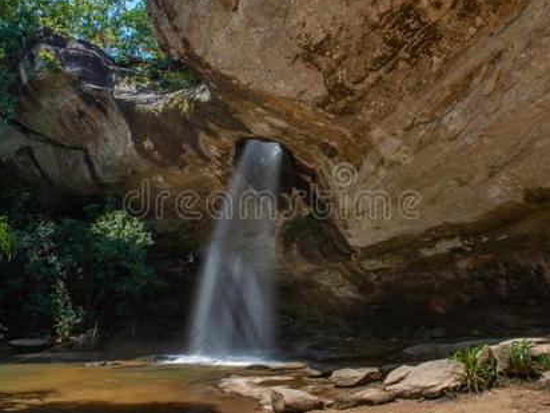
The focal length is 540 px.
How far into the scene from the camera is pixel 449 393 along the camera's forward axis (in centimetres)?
491

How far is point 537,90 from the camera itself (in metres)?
6.23

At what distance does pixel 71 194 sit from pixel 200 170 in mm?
4720

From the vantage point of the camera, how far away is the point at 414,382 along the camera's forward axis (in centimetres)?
514

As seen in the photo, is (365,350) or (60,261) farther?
(60,261)

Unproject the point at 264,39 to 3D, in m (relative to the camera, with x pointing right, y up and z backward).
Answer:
(-0.14, 2.28, -7.27)

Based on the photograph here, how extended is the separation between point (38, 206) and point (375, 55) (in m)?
11.0

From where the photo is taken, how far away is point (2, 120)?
13.2m

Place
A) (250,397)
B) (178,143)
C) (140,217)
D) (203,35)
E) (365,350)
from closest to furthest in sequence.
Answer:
1. (250,397)
2. (203,35)
3. (365,350)
4. (178,143)
5. (140,217)

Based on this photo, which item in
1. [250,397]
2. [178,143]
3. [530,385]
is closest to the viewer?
[530,385]

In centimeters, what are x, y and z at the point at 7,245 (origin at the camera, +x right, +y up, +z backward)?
(-326, -47, -658)

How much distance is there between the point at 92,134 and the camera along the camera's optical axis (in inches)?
503

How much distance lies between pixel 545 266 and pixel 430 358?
2556mm

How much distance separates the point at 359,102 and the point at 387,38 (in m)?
1.05

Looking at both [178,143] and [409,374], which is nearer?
[409,374]

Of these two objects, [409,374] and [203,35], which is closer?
[409,374]

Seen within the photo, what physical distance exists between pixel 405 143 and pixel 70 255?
8585 mm

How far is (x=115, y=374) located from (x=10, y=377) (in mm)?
1422

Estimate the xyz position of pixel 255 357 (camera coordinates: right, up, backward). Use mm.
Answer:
(-386, -3004, -10815)

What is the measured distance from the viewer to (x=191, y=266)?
1430 centimetres

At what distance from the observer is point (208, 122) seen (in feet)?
33.6

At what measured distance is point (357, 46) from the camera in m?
6.99

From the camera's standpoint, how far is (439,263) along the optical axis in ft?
30.6
